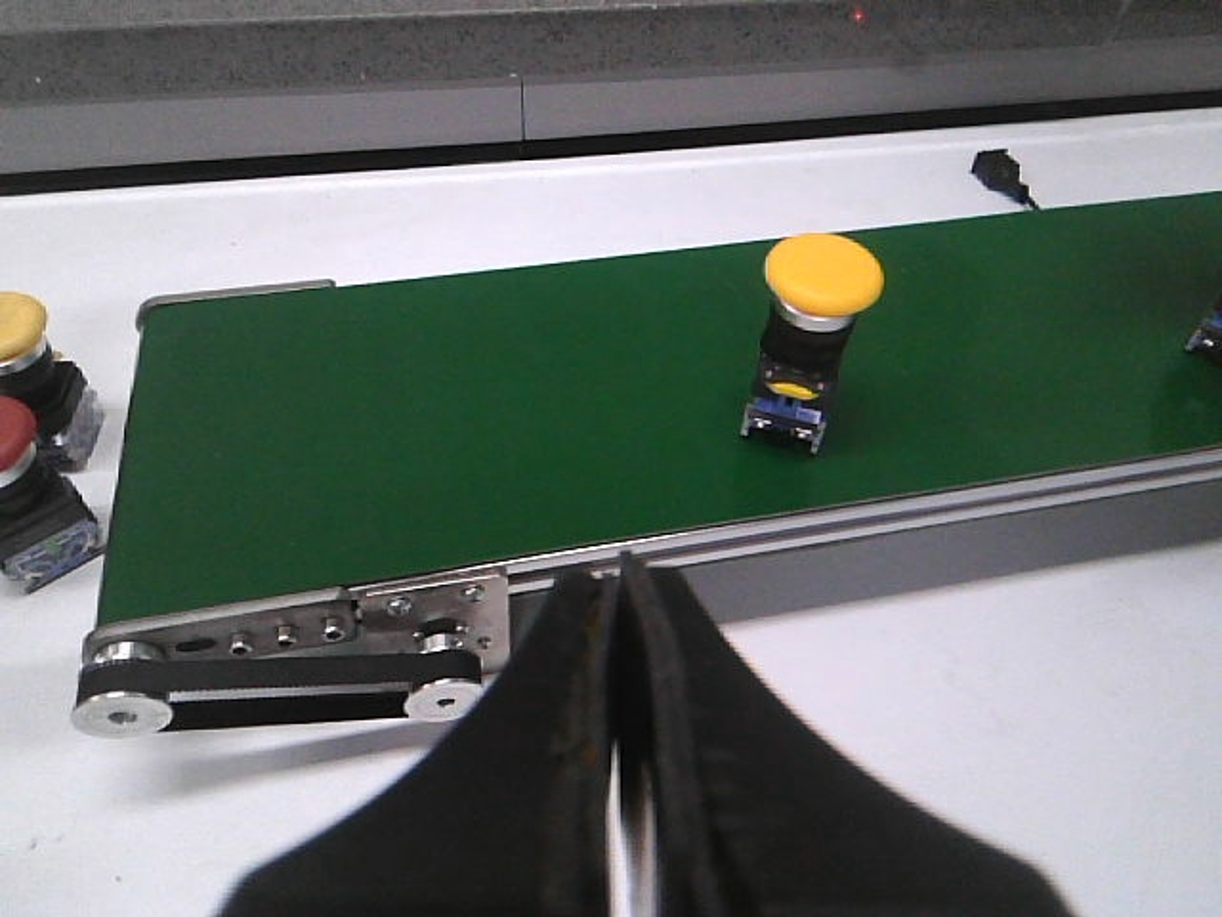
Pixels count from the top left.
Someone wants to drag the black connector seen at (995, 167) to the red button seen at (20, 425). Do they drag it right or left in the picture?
left
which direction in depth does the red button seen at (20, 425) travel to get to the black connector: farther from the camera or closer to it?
farther
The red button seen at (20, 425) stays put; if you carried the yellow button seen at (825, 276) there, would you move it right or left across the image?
left
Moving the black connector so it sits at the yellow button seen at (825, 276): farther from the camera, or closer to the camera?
closer
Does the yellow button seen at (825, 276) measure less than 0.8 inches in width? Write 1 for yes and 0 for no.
0
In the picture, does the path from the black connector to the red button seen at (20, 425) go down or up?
down
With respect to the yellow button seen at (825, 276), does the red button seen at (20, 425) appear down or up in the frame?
down
